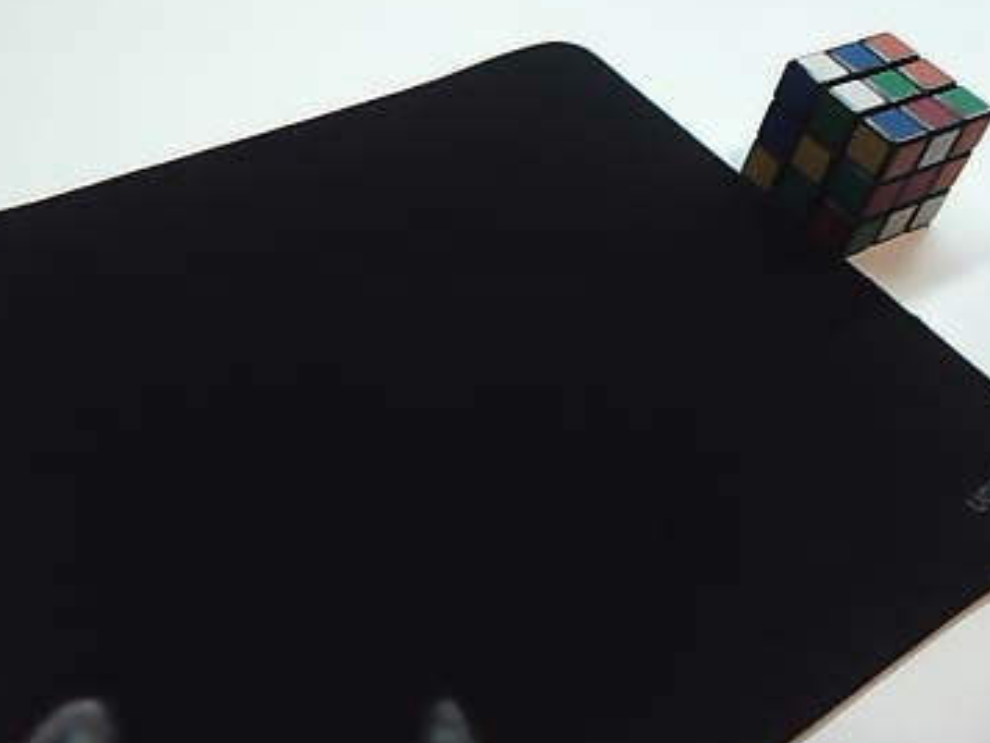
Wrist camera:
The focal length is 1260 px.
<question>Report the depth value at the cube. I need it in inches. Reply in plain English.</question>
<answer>I'd say 18.4 in.</answer>
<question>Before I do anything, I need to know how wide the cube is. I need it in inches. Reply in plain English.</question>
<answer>About 3.3 in, judging by the image.</answer>
